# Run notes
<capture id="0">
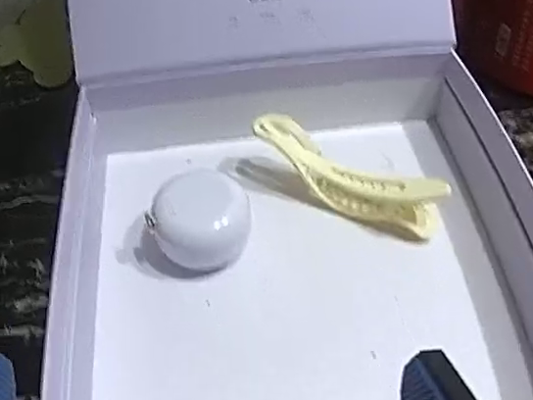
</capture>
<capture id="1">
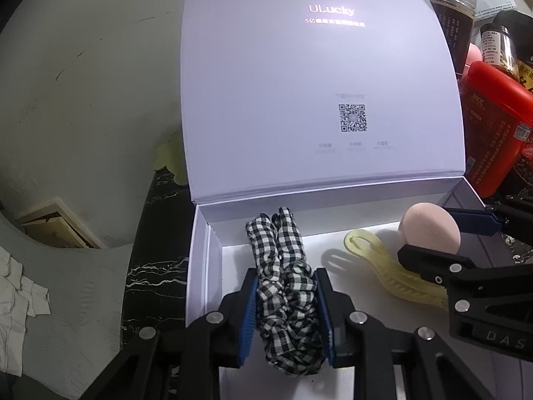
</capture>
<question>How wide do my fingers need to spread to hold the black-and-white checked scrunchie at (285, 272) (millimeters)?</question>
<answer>About 27 mm</answer>
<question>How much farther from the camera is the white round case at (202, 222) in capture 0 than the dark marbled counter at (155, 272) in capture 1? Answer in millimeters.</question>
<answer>115 mm</answer>
